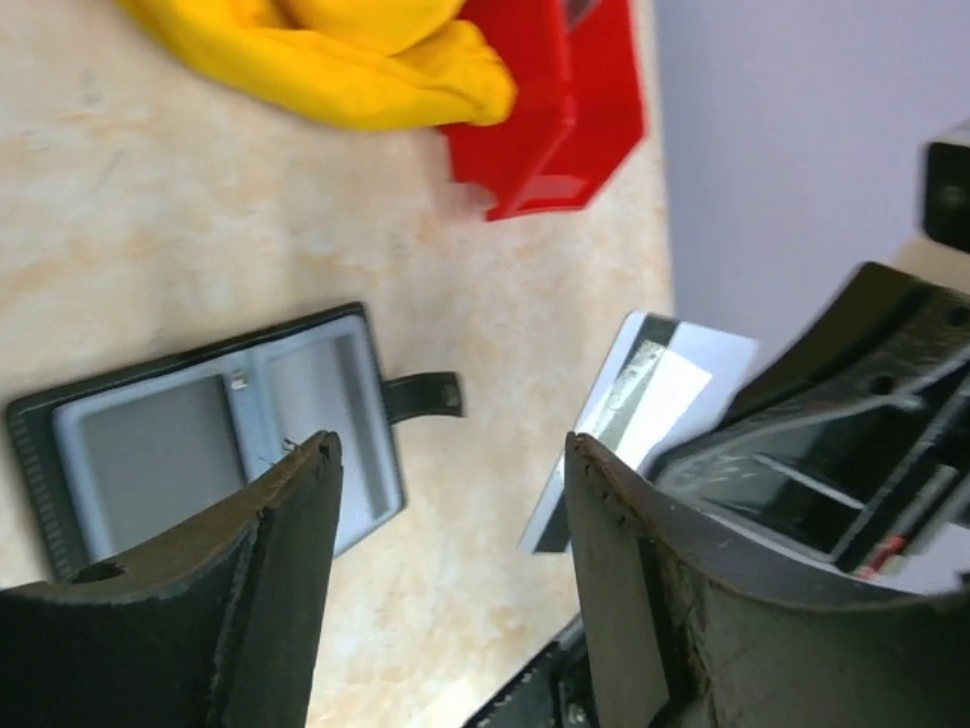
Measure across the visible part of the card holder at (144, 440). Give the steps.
Real size ≈ 17.2 cm
Edges: (34, 516), (460, 396)
Size in pixels = √((460 - 34)² + (516 - 396)²) = 443 px
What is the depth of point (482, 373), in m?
0.389
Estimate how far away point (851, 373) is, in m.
0.216
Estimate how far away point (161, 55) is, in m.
0.226
